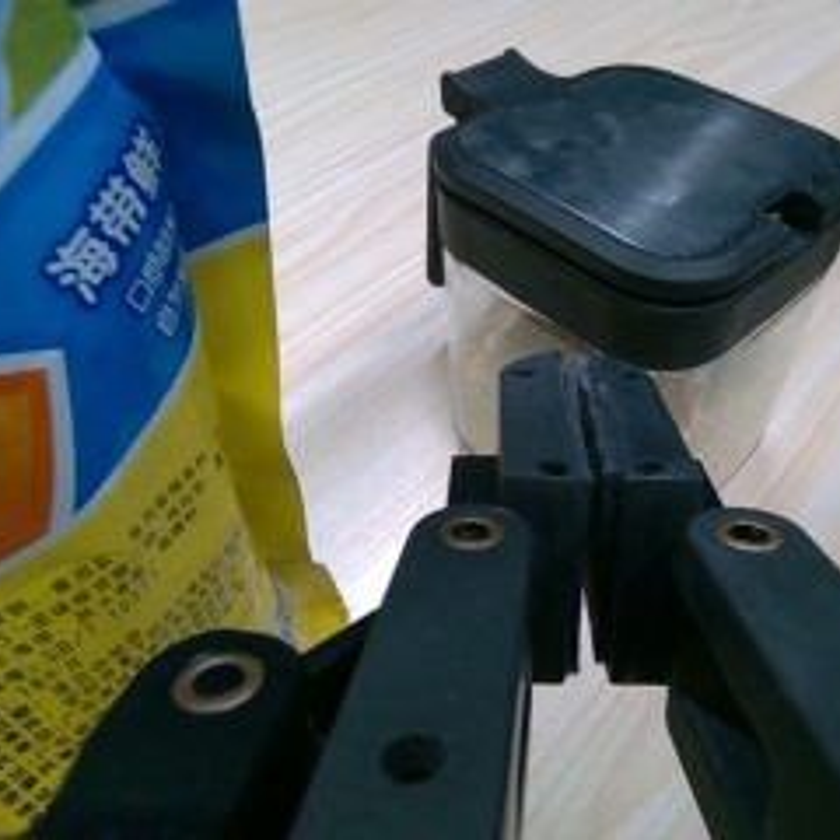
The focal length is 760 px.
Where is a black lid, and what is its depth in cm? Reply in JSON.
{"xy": [635, 166], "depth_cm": 15.1}
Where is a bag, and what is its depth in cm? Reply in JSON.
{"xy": [1, 400], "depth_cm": 6.7}
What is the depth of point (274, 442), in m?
0.112
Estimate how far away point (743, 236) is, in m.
0.137
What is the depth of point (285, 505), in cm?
12.5
